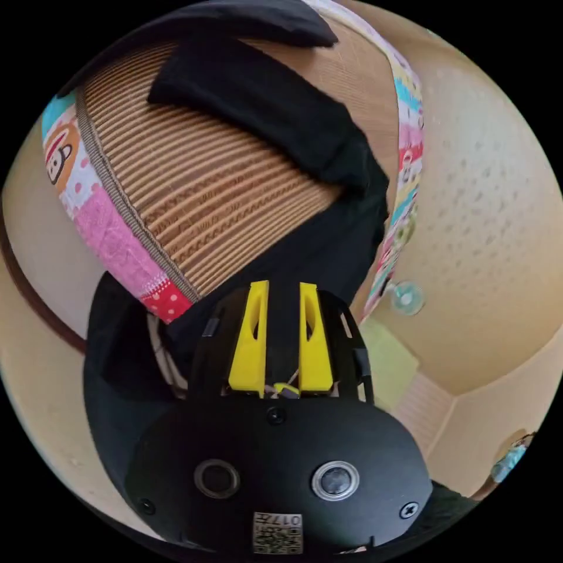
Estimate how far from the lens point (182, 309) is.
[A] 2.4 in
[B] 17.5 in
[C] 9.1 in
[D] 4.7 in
C
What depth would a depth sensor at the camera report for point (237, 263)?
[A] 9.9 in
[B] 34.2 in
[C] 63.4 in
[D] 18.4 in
A
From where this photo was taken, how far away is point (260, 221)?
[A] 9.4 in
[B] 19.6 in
A
